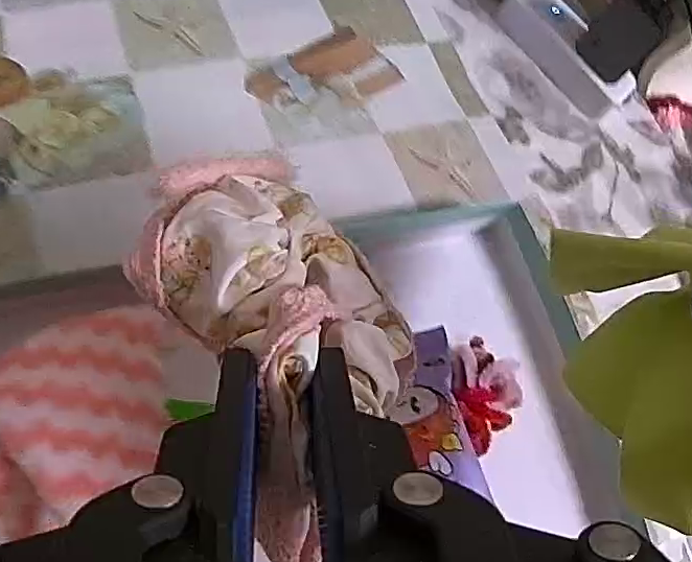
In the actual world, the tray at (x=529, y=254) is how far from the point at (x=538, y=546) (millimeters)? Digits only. 278
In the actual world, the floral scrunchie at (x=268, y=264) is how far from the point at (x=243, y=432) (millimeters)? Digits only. 53
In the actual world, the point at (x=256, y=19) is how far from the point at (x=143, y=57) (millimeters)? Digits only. 78
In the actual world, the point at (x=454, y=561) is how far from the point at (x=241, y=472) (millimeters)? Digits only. 32
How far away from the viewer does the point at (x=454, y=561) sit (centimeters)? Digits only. 6.8
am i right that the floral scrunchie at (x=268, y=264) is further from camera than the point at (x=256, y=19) nope
